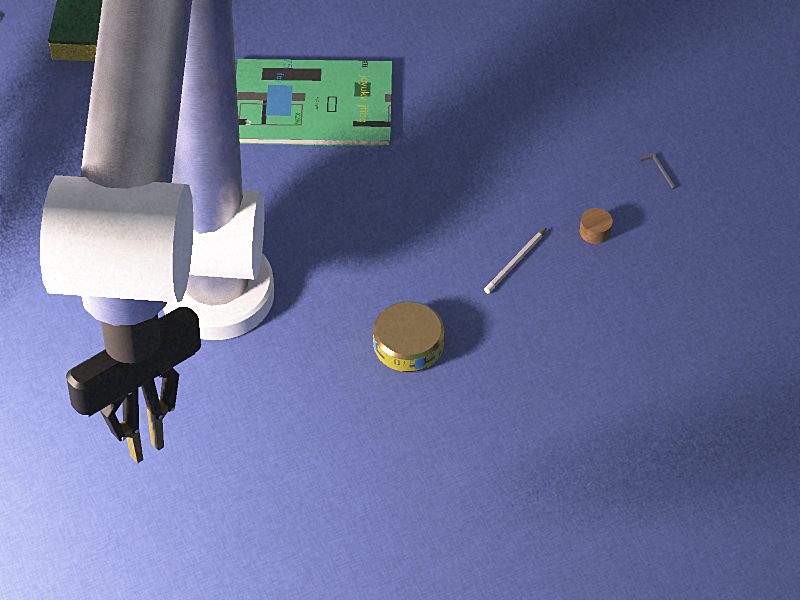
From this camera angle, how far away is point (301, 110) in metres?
2.435

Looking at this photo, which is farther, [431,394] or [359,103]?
[359,103]

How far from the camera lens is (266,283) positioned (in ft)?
7.341

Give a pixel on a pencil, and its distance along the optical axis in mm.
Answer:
(514,261), 2293 mm

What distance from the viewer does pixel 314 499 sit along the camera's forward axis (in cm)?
210.1

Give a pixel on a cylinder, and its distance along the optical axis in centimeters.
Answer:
(596, 225), 230.8 centimeters

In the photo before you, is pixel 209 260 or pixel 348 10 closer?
pixel 209 260

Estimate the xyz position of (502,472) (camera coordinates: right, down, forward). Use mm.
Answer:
(118, 198, 2123)

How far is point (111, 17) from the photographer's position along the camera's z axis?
64.80 inches

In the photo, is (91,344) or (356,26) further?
(356,26)

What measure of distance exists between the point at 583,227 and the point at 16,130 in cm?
75.4

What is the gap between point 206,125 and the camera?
2.004 meters

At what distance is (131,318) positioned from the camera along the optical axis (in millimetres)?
1645

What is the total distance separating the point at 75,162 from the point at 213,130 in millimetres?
439

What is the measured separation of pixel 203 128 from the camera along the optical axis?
2.007m

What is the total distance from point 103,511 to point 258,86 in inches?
25.87

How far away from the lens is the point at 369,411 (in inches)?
85.48

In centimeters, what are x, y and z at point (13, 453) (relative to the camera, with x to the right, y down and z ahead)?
(-44.6, 17.7, 213.5)

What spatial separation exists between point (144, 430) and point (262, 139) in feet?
1.501
